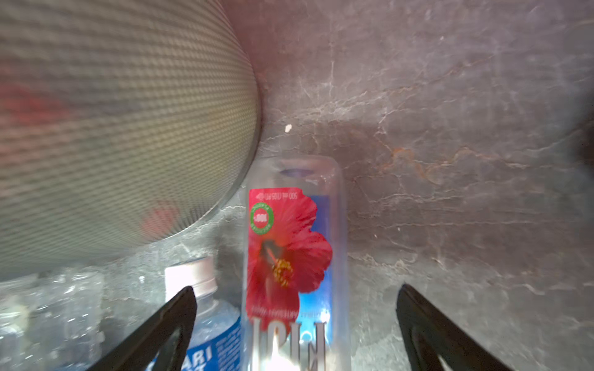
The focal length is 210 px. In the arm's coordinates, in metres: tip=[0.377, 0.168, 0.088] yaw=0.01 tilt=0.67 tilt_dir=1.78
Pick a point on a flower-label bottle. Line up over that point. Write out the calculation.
Flower-label bottle: at (289, 250)
Where the gripper would land: (297, 294)
Error right in the picture ~ -0.005 m
Error up in the picture ~ 0.020 m
Picture right, in the arm's axes = (cos(yaw), sin(yaw)) = (cos(0.01), sin(0.01)) = (1.000, 0.010)
Picture up, in the arm's axes = (-sin(yaw), cos(yaw)) = (-0.010, 1.000)
Move = error right * picture right + error up * picture up = -0.005 * (1.000, 0.010) + 0.020 * (-0.010, 1.000) = (-0.005, 0.020) m
New position = tip + move = (0.377, 0.168) + (-0.005, 0.020) = (0.372, 0.188) m
Distance to move = sqrt((-0.005)**2 + 0.020**2) = 0.021 m
Lined up already (within 0.02 m)? 0.021 >= 0.02, so no
